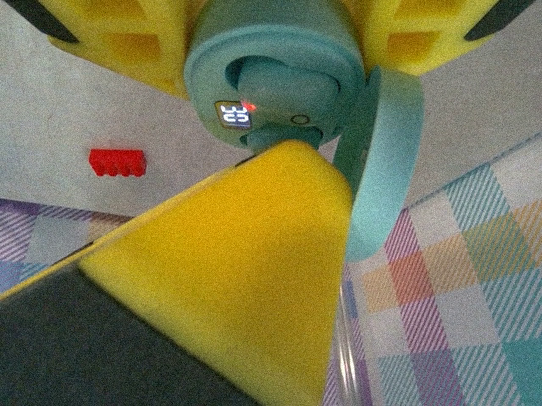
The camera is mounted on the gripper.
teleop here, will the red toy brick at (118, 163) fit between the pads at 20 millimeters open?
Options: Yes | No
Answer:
No
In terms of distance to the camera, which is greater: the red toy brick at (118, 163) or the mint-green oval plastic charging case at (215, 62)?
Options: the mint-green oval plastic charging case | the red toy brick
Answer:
the red toy brick
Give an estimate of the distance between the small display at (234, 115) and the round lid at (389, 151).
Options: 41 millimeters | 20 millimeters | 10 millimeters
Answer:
41 millimeters
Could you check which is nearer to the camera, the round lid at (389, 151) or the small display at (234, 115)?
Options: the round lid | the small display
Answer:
the round lid
